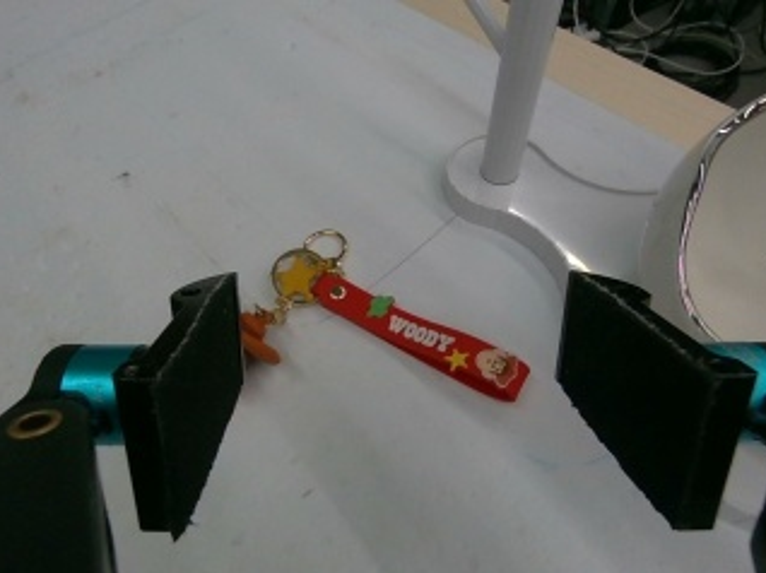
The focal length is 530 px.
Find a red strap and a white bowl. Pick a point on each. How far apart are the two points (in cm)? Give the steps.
Red strap: pixel (487, 367), depth: about 22.2 cm
White bowl: pixel (750, 246), depth: about 21.7 cm
Difference across the image: about 12.0 cm
Depth difference = 22.2 - 21.7 = 0.5 cm
Total distance = sqrt(difference across the image^2 + depth difference^2) = sqrt(12.0^2 + 0.5^2) = 12.0 cm
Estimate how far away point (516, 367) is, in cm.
22.2
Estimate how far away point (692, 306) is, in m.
0.172
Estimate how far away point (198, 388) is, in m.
0.080
